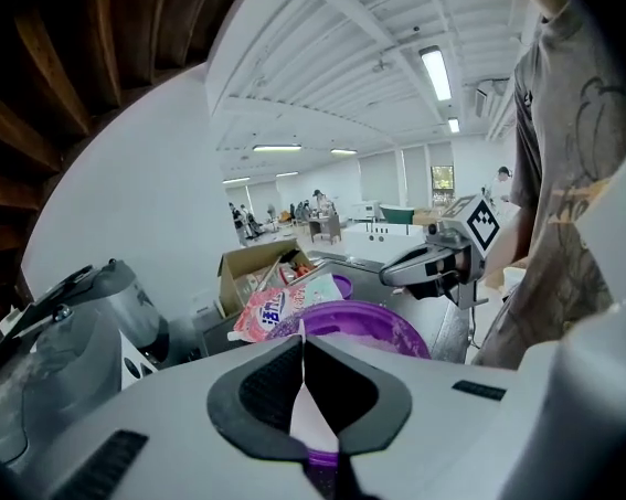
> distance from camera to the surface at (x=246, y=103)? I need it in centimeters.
173.1 cm from the camera.
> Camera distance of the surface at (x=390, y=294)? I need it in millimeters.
450 mm or so.
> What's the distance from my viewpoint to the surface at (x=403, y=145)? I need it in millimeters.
It's about 4226 mm away.
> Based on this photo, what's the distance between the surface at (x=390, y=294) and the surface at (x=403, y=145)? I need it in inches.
The distance is about 218.9 in.
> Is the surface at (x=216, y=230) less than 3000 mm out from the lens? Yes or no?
Yes.
